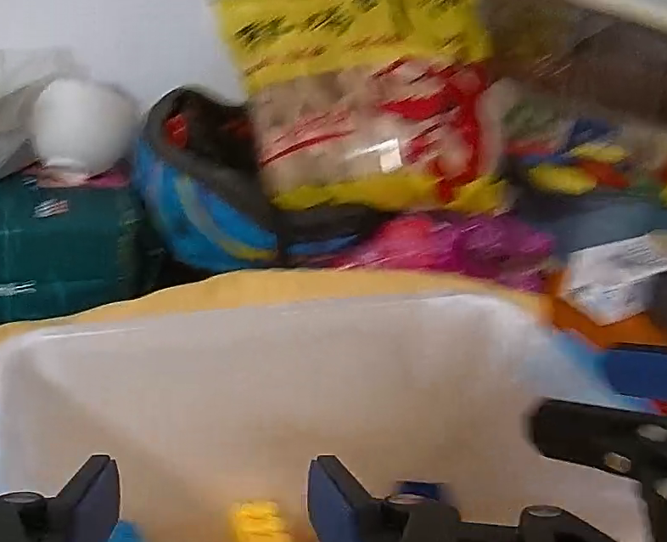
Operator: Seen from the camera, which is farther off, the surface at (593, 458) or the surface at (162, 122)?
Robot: surface at (162, 122)
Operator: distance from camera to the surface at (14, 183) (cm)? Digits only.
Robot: 51.0
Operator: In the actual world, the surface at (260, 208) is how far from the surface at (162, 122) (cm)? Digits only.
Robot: 12.9
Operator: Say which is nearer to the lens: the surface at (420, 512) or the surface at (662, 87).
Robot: surface at (420, 512)
